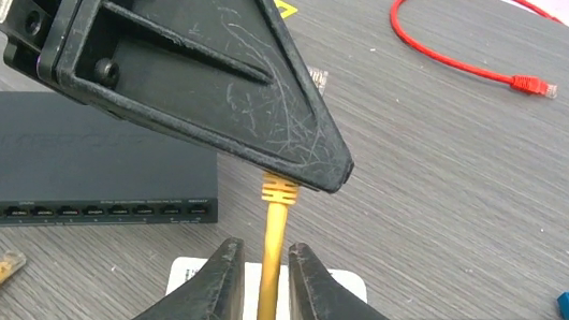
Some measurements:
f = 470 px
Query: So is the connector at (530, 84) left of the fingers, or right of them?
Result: Right.
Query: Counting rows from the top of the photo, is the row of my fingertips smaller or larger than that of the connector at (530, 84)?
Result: Larger.
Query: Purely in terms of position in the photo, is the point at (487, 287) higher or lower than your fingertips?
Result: Lower.
